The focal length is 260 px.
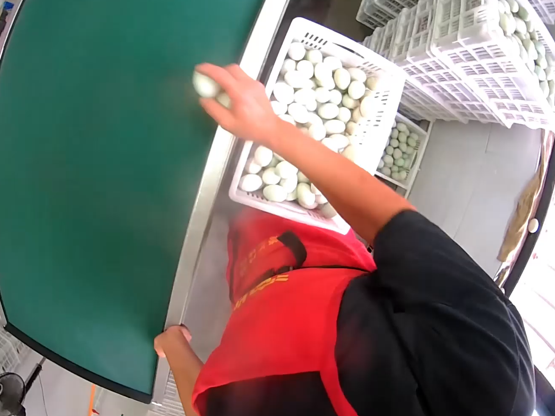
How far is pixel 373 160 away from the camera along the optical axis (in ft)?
2.016

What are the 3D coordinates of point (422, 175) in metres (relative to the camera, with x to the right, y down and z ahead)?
(0.753, -0.165, 1.190)

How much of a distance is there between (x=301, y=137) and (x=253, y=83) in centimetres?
11.6

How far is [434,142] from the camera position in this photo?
45.37 inches

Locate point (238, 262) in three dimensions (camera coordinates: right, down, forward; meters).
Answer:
(-0.094, 0.134, 0.626)

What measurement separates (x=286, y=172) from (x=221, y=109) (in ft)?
0.959

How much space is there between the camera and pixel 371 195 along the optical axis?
14.41 inches

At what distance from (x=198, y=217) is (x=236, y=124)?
215 millimetres

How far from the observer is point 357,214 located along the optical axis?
384 millimetres

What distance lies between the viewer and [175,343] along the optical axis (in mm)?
523

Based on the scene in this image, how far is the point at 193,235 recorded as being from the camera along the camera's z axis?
509 millimetres

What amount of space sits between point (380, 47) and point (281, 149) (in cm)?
89.2

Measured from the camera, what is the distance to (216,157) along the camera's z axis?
46.6cm

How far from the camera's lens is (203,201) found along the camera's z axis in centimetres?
48.9

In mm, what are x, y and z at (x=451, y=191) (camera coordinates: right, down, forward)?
(799, -73, 995)

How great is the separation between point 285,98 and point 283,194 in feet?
0.810

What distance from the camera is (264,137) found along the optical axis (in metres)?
0.380
